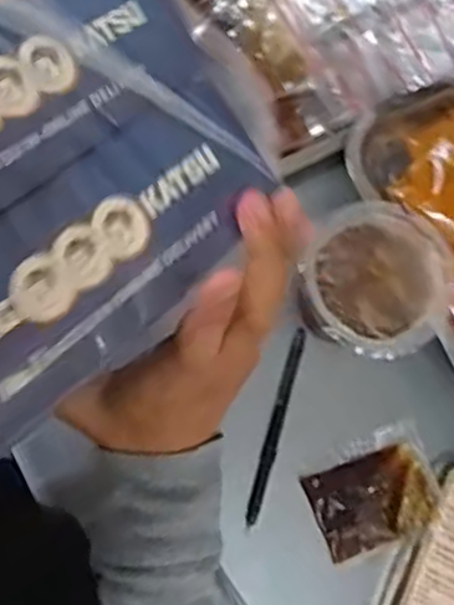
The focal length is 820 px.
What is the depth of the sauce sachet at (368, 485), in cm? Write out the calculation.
Opposite edges: (314, 517), (431, 468)
Real size parallel to the image plane ≈ 8.3 cm
Apparent size = sqrt((431 - 314)^2 + (517 - 468)^2) = 127 px
Distance from the camera = focal length * real size / apparent size = 820 * 8.3 / 127 = 53.6 cm
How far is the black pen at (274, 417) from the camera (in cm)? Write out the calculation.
Opposite edges: (301, 327), (249, 529)
Real size parallel to the image plane ≈ 14.0 cm
Apparent size = sqrt((301 - 249)^2 + (529 - 327)^2) = 209 px
Distance from the camera = focal length * real size / apparent size = 820 * 14.0 / 209 = 54.9 cm
